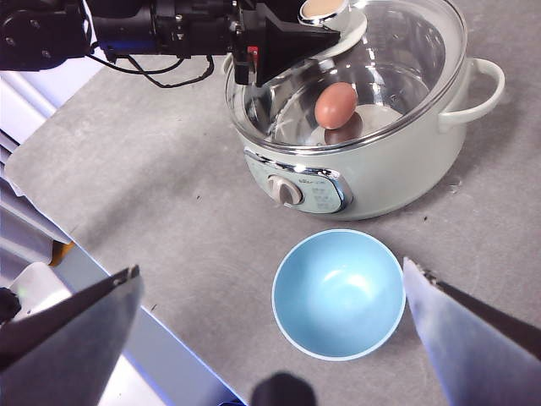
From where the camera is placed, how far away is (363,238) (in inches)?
14.25

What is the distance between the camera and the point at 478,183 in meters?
0.41

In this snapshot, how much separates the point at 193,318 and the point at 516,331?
0.39 metres

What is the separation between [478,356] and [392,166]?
0.26 metres

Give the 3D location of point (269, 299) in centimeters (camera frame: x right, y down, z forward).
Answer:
(-0.9, 10.7, 41.7)

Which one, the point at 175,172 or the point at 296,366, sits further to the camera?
the point at 175,172

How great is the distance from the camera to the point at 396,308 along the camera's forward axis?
1.066ft

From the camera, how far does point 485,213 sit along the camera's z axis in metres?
0.39

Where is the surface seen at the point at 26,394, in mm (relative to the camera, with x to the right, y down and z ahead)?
(-50, 38, 75)

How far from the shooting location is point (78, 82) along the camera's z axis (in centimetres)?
142.5

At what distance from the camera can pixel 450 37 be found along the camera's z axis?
0.34 m

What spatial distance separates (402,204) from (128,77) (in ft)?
2.11

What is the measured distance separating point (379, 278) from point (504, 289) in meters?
0.11

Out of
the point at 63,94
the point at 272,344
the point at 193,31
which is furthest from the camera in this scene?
the point at 63,94

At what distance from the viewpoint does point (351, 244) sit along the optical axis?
14.68 inches

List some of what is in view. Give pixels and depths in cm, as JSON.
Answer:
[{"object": "plate", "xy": [338, 292], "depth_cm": 38.4}, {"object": "brown egg", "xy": [336, 105], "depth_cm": 42.1}, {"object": "steamer", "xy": [397, 178], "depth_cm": 35.4}]

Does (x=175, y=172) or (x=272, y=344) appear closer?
(x=272, y=344)

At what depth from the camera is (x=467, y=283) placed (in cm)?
35.8
